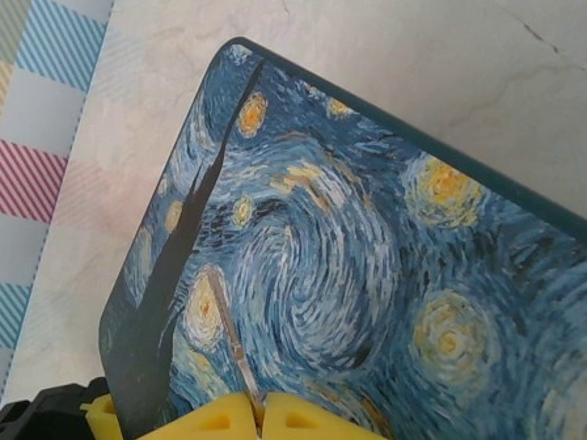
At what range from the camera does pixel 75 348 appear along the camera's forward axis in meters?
0.424

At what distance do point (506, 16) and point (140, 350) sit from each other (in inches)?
6.49

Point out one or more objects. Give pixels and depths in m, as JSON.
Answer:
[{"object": "thin grey key", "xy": [231, 333], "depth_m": 0.128}]

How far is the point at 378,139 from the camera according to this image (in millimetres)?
104

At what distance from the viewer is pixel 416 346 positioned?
0.293 ft

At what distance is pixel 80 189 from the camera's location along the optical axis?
0.514 m

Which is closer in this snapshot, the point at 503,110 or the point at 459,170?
the point at 459,170

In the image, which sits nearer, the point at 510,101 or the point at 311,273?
the point at 311,273

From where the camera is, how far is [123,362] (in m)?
0.170

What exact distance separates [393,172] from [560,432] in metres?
0.050

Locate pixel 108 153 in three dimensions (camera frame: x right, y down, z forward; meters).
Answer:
(-0.173, -0.062, 0.470)

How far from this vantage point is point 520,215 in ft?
0.264

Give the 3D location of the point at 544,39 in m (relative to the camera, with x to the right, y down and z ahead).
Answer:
(0.078, -0.056, 0.168)

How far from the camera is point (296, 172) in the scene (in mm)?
121

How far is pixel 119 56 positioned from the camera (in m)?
0.506

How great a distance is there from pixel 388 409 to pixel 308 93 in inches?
2.83

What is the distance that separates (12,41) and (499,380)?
0.653 metres

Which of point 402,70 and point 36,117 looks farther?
point 36,117
